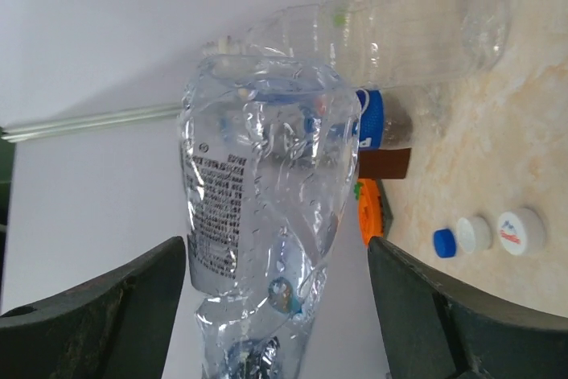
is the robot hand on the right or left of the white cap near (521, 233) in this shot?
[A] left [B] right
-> A
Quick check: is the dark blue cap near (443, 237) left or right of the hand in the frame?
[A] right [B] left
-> A
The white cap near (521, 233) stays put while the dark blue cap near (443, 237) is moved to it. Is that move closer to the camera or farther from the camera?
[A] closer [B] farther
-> A
